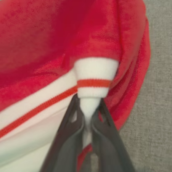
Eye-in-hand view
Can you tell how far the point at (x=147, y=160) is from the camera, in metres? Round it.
0.11 m
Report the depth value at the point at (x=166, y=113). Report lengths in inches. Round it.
5 in
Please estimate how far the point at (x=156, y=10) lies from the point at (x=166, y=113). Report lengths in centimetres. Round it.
10 cm
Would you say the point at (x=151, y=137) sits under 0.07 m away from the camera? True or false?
false
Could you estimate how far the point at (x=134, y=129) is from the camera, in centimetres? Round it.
12 cm
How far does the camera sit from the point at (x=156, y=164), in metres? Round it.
0.10 m
